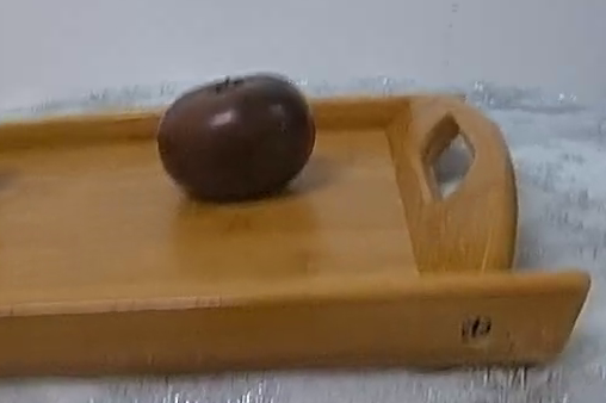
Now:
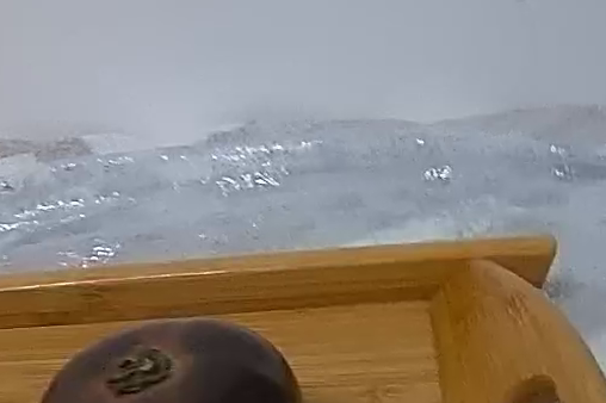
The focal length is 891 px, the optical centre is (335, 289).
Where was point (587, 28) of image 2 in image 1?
[514, 35]
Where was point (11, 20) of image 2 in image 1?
[77, 11]
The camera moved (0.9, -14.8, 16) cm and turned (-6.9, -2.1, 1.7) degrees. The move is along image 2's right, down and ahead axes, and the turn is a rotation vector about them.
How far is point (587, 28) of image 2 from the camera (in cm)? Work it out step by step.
In image 1: (514, 35)
Lens distortion: too large to triangulate
Depth by eye ≈ 57.5 cm
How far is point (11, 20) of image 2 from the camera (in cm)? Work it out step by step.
In image 1: (77, 11)
Lens distortion: too large to triangulate
Depth by eye ≈ 56.4 cm
